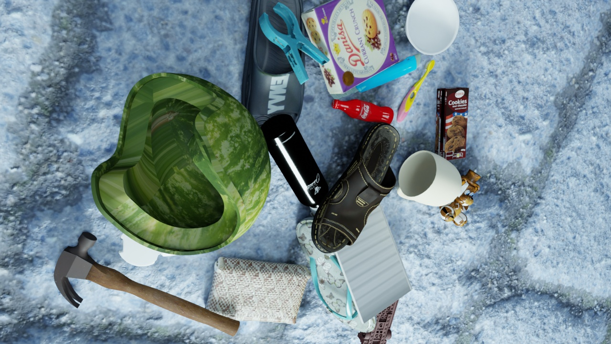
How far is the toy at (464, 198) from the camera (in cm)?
91.4
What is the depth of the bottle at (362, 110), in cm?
81.1
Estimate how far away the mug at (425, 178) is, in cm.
87.0
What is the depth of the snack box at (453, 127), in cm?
88.2
